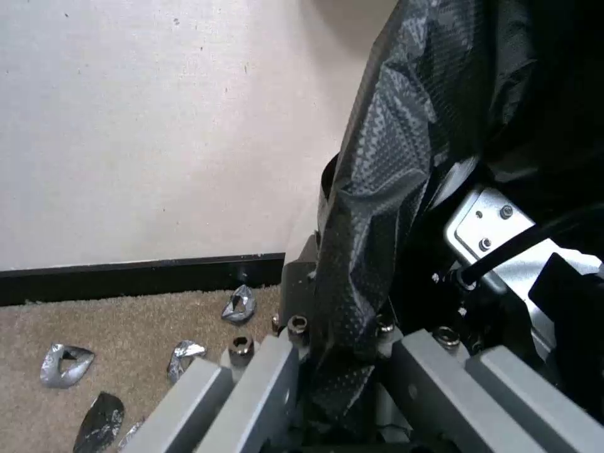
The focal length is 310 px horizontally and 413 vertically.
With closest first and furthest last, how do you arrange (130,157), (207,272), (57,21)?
(57,21) → (130,157) → (207,272)

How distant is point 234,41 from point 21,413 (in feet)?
1.52

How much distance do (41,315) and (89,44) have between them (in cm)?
35.4

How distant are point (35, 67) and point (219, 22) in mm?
215

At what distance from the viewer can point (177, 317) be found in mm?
516

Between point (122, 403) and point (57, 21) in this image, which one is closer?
point (57, 21)

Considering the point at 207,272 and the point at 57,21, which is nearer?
the point at 57,21

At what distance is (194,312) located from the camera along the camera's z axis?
52.6 cm

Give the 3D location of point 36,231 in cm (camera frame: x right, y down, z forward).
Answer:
(-39.6, 0.2, 45.6)

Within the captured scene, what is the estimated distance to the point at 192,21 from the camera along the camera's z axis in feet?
1.15

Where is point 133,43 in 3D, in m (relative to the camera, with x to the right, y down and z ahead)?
(-0.195, -0.161, 0.353)

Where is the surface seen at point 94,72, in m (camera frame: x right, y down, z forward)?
(-0.247, -0.140, 0.363)

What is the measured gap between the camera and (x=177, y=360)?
0.47 meters

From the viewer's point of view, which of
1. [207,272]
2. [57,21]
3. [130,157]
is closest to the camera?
[57,21]

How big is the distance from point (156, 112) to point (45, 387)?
0.33m

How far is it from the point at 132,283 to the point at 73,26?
30.2cm

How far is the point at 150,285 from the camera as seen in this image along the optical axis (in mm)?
530

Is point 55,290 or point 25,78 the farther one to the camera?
point 55,290

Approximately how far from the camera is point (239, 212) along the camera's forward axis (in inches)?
19.61

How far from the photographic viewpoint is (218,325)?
0.52m

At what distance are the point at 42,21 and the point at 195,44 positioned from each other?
0.519 feet

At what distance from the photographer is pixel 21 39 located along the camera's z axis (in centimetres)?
33.7

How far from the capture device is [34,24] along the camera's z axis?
33.2 centimetres
